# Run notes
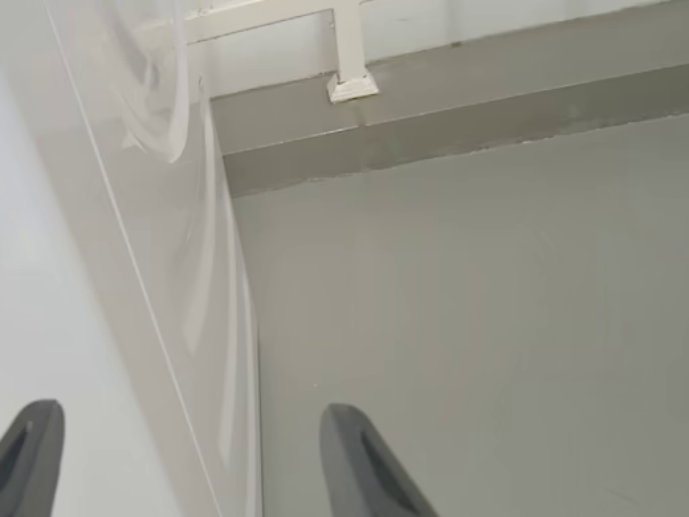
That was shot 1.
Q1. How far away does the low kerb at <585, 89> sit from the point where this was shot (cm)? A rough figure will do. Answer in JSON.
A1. {"answer_cm": 95}

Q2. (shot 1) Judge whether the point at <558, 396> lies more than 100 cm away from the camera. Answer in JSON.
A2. {"answer": false}

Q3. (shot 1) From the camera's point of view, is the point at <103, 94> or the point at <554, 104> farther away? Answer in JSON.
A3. {"answer": "point at <554, 104>"}

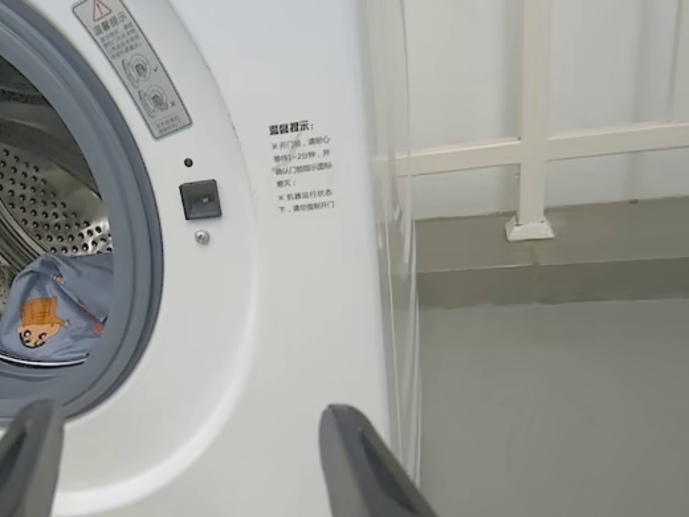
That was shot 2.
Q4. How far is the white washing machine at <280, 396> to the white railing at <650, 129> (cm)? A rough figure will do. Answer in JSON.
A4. {"answer_cm": 86}

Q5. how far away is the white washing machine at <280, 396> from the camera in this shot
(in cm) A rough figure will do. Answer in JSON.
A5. {"answer_cm": 38}

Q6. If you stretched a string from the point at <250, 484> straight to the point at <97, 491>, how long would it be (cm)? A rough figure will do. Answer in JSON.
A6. {"answer_cm": 13}

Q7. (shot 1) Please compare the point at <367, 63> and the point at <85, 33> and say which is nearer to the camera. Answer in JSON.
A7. {"answer": "point at <85, 33>"}

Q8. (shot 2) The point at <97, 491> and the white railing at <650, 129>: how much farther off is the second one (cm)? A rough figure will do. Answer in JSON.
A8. {"answer_cm": 62}

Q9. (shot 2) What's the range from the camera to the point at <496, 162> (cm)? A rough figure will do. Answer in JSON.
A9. {"answer_cm": 109}

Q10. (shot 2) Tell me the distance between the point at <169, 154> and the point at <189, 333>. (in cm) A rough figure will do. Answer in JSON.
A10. {"answer_cm": 11}

